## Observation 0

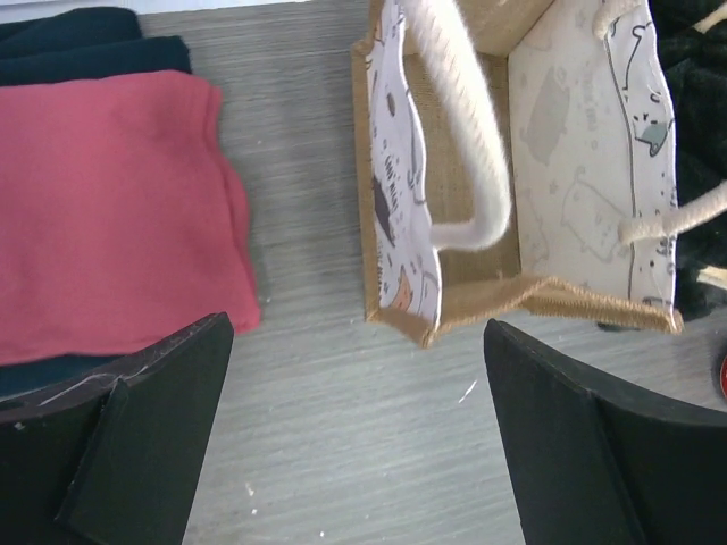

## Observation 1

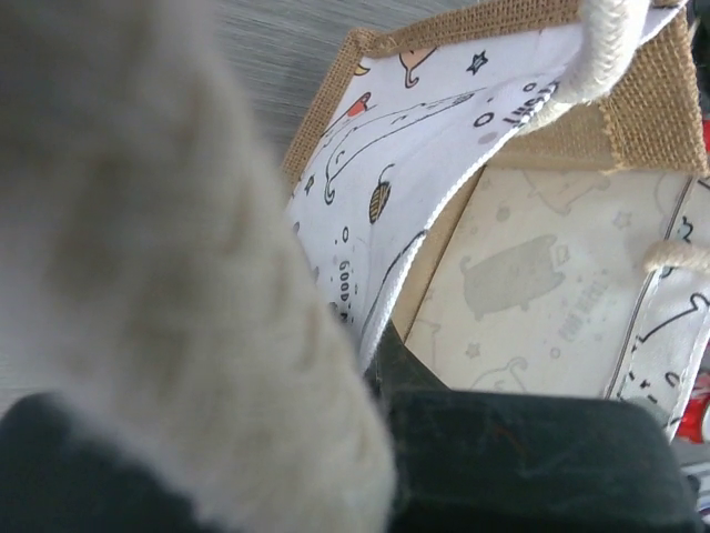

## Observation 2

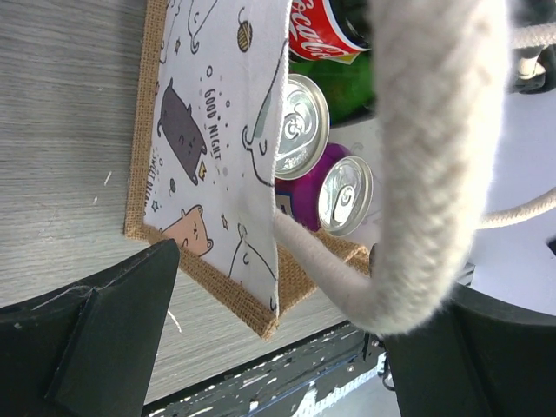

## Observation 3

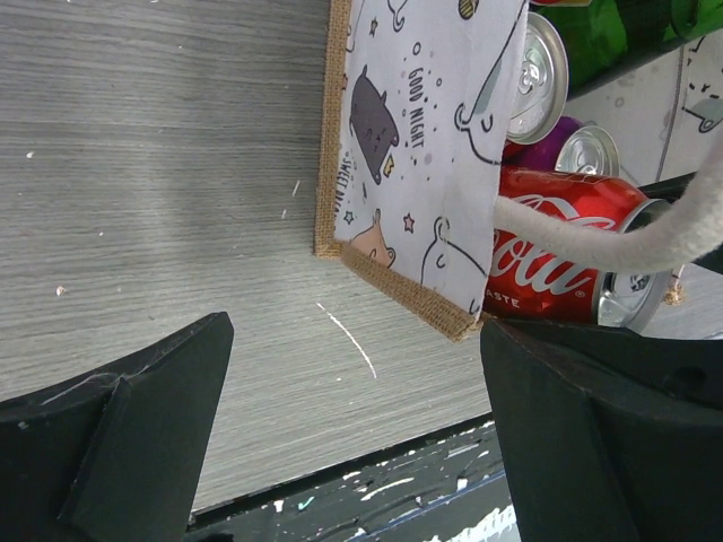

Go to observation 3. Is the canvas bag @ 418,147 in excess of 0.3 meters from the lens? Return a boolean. false
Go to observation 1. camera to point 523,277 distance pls 0.219 meters
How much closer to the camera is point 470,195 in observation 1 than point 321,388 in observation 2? 0.218 meters
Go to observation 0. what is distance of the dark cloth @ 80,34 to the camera 0.298 meters
